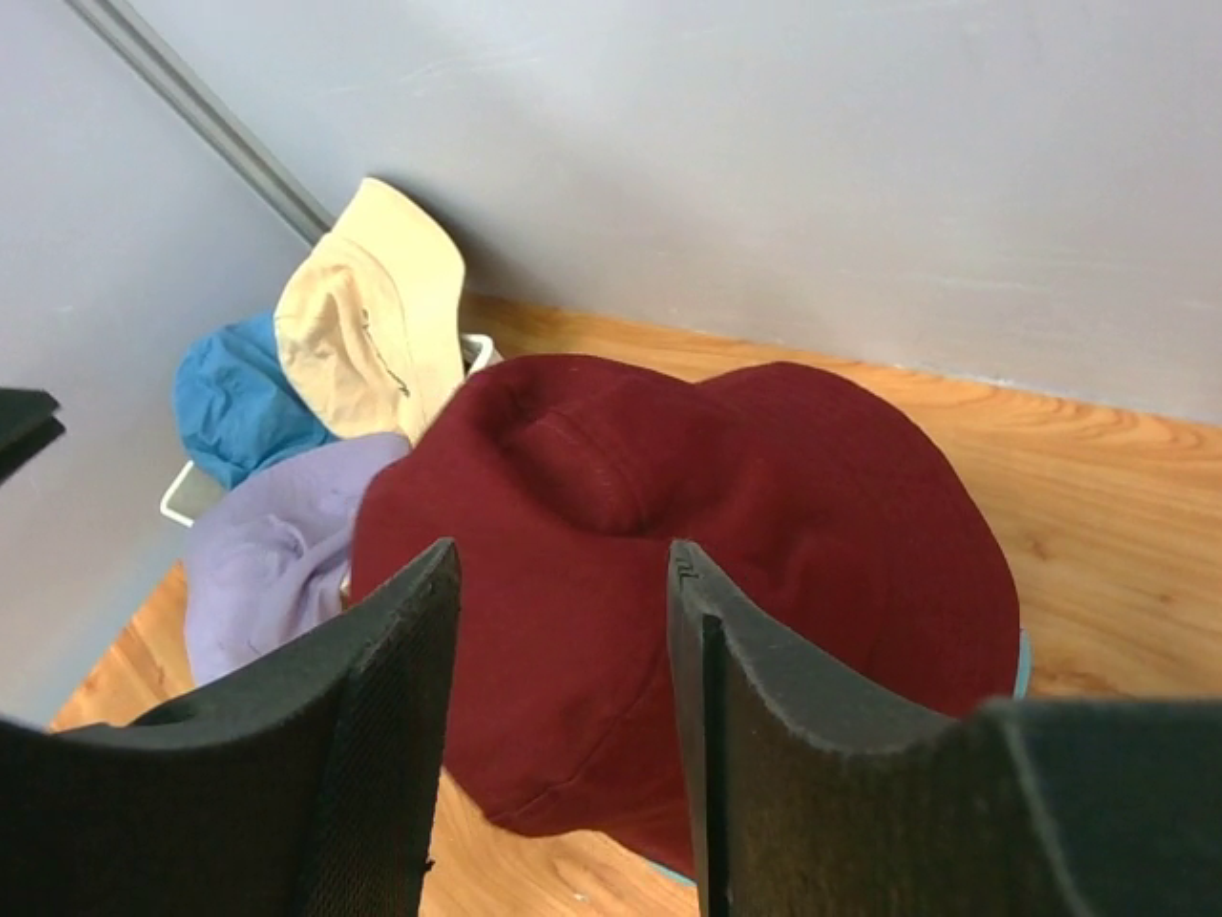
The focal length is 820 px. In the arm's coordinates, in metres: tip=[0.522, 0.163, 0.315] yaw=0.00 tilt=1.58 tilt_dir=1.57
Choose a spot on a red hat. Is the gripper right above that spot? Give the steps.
Red hat: at (587, 459)
Spot straight below the gripper: (904, 903)
Error right in the picture ~ -0.025 m
Error up in the picture ~ 0.075 m
Picture right, in the arm's axes = (cos(yaw), sin(yaw)) = (cos(0.00), sin(0.00)) = (1.000, 0.000)
Picture up, in the arm's axes = (-sin(yaw), cos(yaw)) = (0.000, 1.000)
Move = error right * picture right + error up * picture up = -0.025 * (1.000, 0.000) + 0.075 * (0.000, 1.000) = (-0.025, 0.075) m
Target = tip + move = (0.522, 0.163) + (-0.025, 0.075) = (0.497, 0.238) m
Length of the move = sqrt((-0.025)**2 + 0.075**2) = 0.079 m
Lined up (within 0.02 m)? 0.079 >= 0.02, so no
